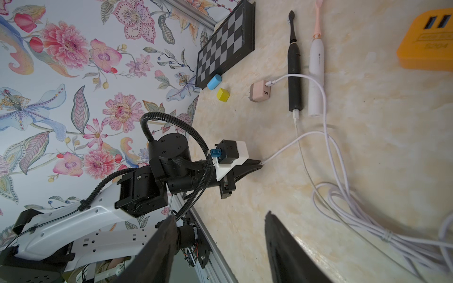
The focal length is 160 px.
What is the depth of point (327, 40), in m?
0.290
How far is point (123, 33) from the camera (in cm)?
60.5
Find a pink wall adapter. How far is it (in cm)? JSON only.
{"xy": [260, 91], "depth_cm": 37.8}
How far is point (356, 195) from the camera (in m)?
0.224
